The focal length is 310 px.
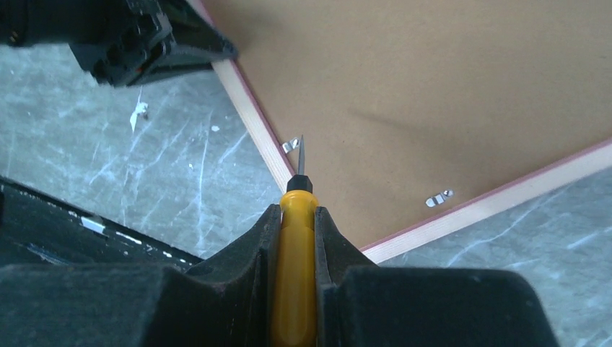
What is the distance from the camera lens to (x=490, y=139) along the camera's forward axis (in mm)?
243

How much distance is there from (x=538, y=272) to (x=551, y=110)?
0.14m

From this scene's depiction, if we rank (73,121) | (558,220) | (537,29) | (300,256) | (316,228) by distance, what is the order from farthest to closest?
(73,121) > (558,220) > (537,29) > (316,228) > (300,256)

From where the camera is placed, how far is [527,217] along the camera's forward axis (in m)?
0.26

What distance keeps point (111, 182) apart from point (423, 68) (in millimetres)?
323

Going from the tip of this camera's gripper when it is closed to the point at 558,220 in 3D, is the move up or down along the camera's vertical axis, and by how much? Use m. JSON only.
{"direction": "down", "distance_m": 0.021}

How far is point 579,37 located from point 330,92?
0.601 feet

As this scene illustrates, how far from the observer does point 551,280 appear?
264 millimetres

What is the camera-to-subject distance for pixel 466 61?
0.24 meters

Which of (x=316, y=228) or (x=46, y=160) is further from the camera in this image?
(x=46, y=160)

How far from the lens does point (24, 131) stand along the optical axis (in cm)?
33.6

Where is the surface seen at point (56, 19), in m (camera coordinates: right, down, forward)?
(-0.131, -0.078, 0.159)

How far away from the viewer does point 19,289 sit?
0.03 metres

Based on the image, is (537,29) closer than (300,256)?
No

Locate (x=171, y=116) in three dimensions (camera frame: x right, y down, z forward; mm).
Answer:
(-135, -53, 301)

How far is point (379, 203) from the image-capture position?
0.27m

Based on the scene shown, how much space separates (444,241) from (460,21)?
178 millimetres

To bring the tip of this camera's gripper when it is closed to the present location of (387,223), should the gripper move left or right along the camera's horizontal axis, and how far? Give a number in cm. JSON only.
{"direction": "right", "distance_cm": 7.1}

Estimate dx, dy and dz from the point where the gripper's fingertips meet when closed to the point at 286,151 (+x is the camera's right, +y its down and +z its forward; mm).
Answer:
(-16, -37, 127)

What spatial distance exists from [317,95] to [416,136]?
0.286ft

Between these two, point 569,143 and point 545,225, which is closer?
point 569,143

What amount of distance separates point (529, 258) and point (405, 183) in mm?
124

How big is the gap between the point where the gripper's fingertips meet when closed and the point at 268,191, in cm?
15.1

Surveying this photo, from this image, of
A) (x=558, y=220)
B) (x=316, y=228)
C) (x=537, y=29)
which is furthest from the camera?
(x=558, y=220)

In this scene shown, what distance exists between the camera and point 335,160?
26.9 cm

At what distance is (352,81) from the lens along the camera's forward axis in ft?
0.83

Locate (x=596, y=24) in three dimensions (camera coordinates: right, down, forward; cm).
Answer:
(20.1, -10.4, 21.9)
